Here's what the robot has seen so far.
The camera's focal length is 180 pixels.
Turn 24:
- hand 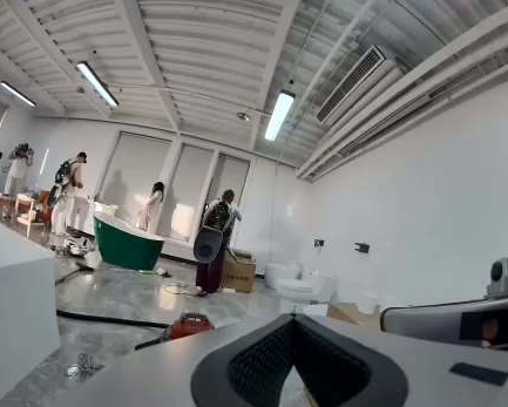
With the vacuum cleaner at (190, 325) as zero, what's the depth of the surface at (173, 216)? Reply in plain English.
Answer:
By about 3.07 m.
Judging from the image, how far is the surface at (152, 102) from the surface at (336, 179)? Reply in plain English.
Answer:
Around 3.80 m, point to point.
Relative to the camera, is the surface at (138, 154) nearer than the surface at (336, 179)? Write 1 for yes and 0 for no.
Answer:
0
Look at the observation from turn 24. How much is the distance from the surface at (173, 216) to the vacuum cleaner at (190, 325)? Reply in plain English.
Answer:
That's roughly 3.39 m.
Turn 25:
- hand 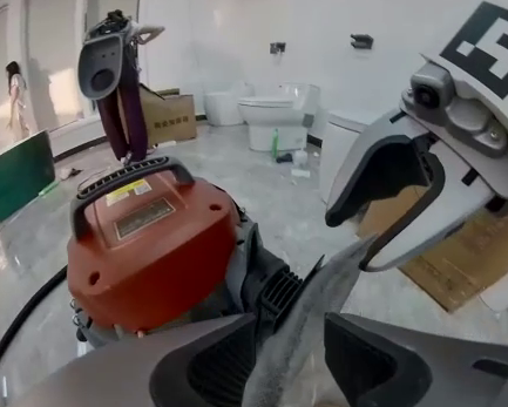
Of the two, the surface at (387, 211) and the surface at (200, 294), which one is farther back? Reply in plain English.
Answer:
the surface at (387, 211)
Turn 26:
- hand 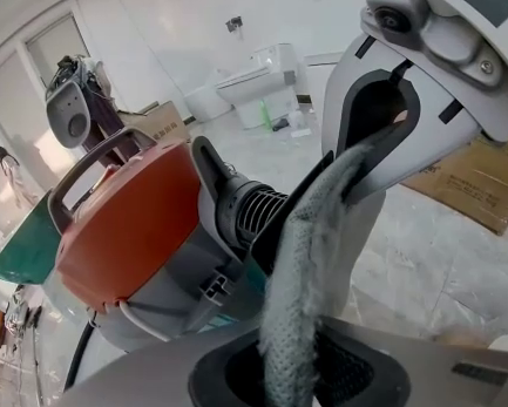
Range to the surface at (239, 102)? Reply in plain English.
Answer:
I'd say 1.40 m.
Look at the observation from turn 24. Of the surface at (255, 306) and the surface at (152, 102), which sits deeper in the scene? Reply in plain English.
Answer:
The surface at (152, 102) is more distant.
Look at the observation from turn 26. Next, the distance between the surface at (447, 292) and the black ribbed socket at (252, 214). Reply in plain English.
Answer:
Approximately 0.54 m.
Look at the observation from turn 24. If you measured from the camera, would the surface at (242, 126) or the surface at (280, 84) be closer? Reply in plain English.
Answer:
It looks like the surface at (280, 84) is nearer.
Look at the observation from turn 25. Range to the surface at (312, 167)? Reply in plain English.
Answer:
It's roughly 1.35 m from the lens.
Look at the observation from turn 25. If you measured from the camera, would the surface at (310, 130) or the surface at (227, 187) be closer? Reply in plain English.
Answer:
The surface at (227, 187), I think.
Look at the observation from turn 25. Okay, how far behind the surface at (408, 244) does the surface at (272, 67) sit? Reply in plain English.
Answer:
Close to 1.95 m.
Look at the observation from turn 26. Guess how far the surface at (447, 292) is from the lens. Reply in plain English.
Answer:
Maybe 0.25 m.
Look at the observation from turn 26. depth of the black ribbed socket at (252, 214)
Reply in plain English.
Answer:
Roughly 0.13 m.
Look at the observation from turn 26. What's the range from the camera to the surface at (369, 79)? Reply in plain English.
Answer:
The depth is 0.10 m.
